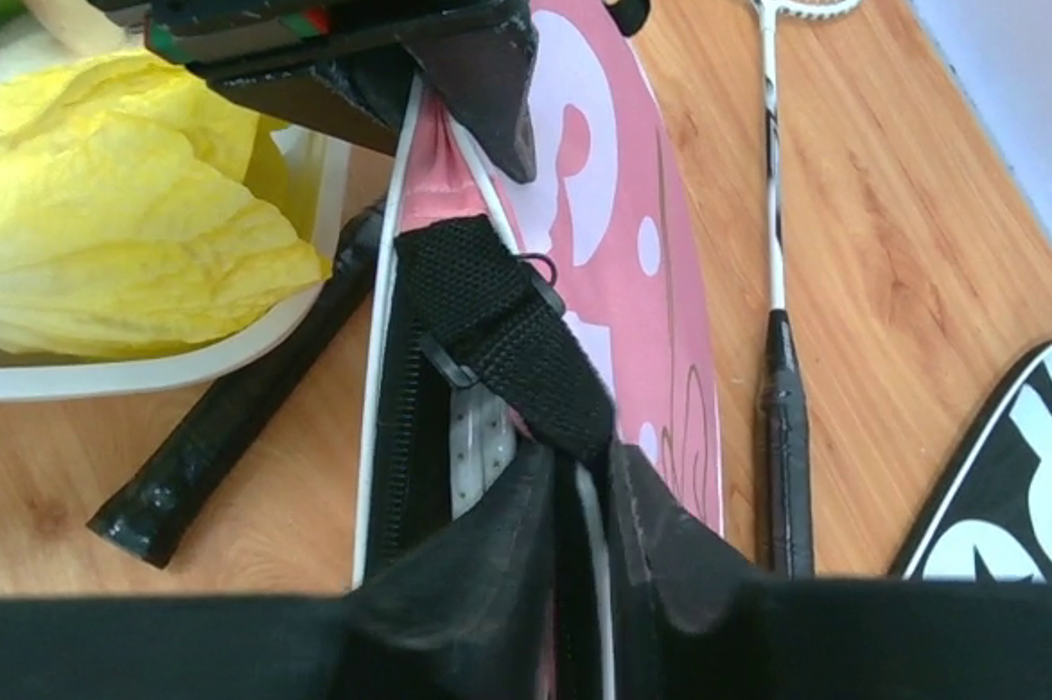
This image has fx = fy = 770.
Question: Assuming x increases rightward, does the racket handle at (787, 422) have a smaller x-coordinate than the image's centre pixel?
Answer: no

Question: Someone directly in front of the camera, looking back at it, wants to face the racket handle at (787, 422). Should they turn left or right?
Answer: left

Question: If the black strap at (485, 302) were put where the racket handle at (787, 422) is and the racket handle at (787, 422) where the black strap at (485, 302) is, would the racket handle at (787, 422) be moving toward the camera?
Answer: yes

Question: Would `dist(the racket handle at (787, 422)) < dist(the black strap at (485, 302))` evaluate to true, with dist measured from the camera?
Answer: no

